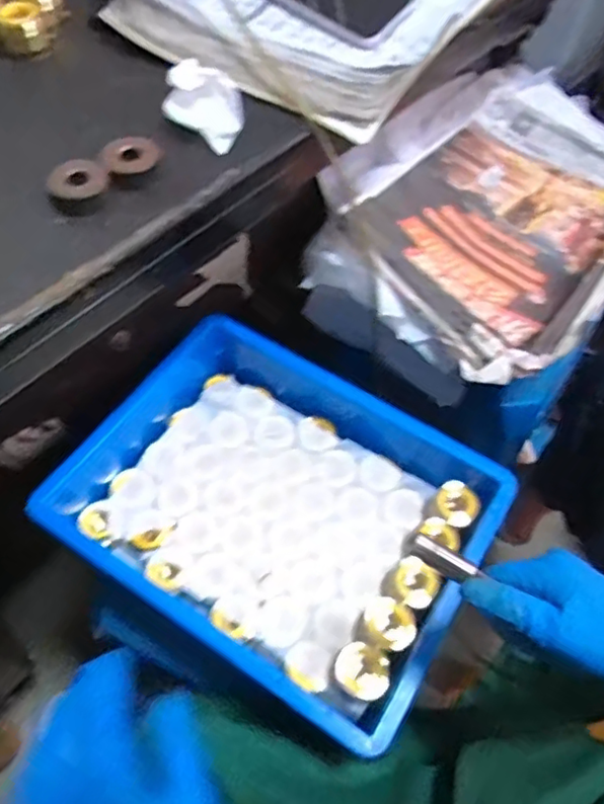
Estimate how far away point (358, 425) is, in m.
0.510
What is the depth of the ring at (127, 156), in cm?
43.6
